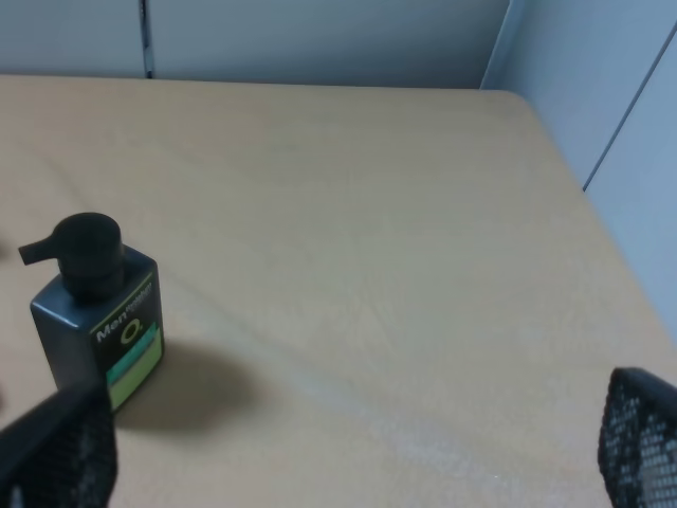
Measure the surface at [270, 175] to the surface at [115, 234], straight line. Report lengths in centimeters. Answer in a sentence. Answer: distance from the surface at [270, 175] to the surface at [115, 234] is roughly 25.6 centimeters
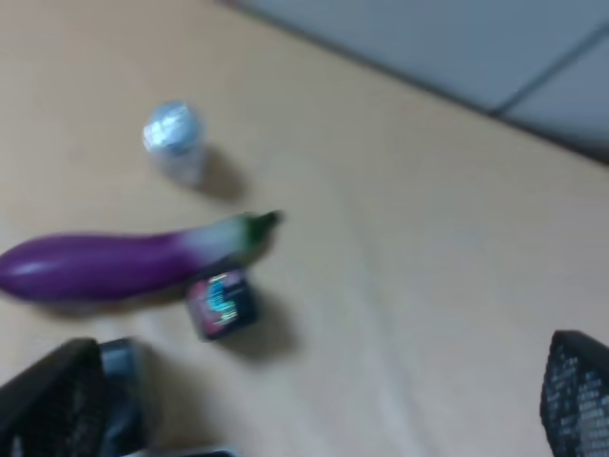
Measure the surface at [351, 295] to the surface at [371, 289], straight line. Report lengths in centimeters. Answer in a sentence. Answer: distance from the surface at [351, 295] to the surface at [371, 289] is roughly 1.7 centimeters
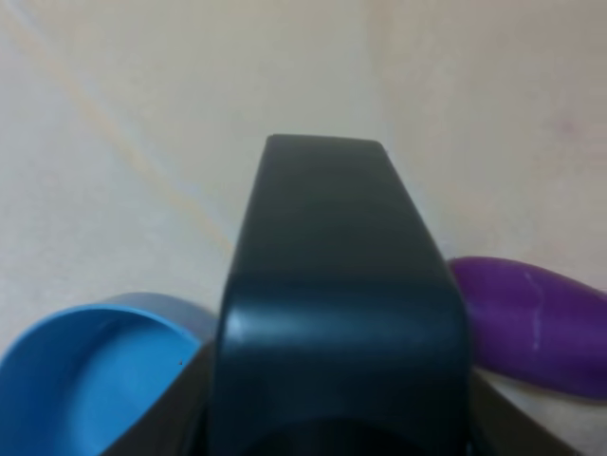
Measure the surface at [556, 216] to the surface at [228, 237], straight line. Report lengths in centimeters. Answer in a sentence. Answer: distance from the surface at [556, 216] to the surface at [228, 237] is roughly 15.8 centimeters
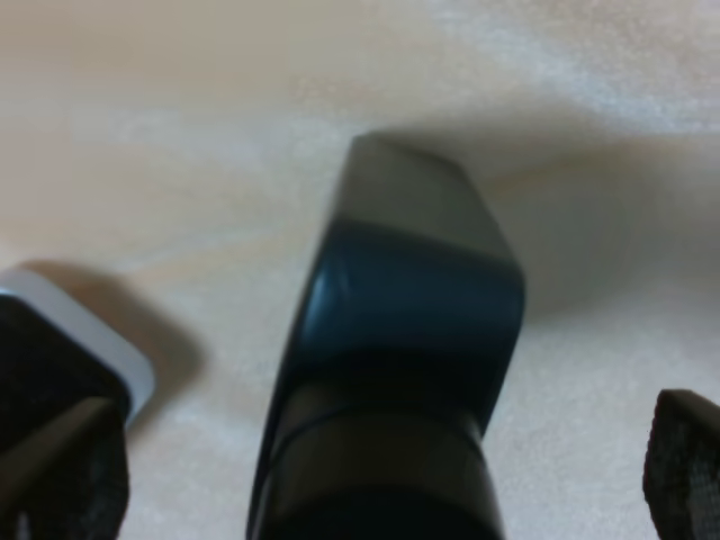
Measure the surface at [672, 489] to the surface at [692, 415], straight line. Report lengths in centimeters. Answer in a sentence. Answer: distance from the surface at [672, 489] to the surface at [692, 415] is roughly 1.3 centimeters
